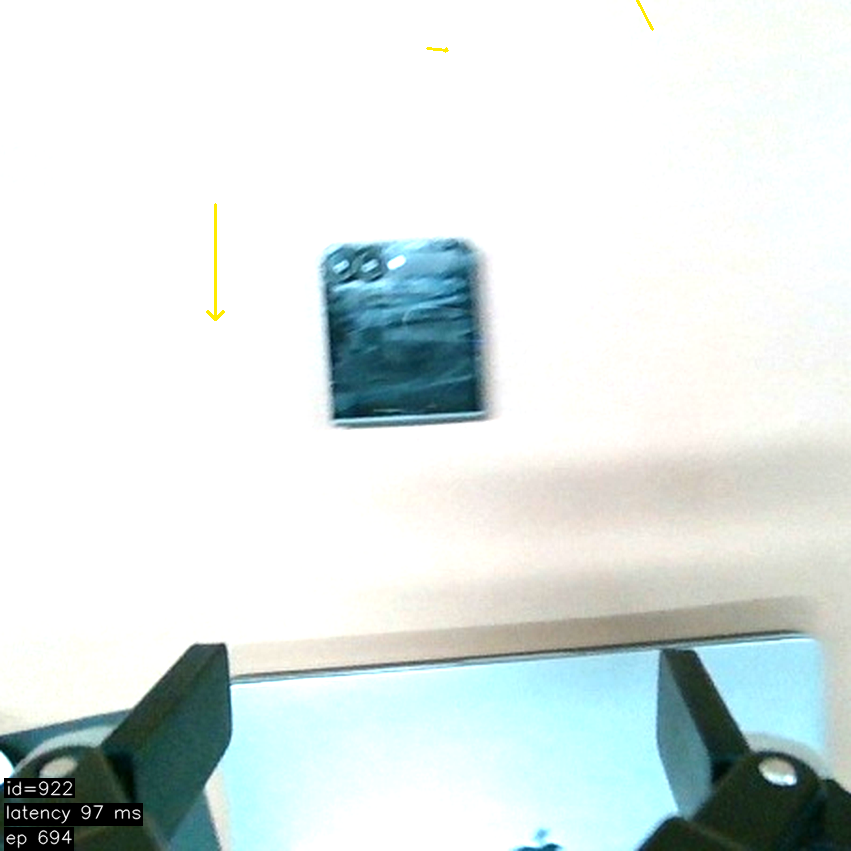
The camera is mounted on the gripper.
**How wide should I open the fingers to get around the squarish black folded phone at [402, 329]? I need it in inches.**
about 3.0 inches

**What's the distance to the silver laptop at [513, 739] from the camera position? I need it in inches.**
about 14.3 inches

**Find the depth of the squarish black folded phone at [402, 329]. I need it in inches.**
about 13.7 inches

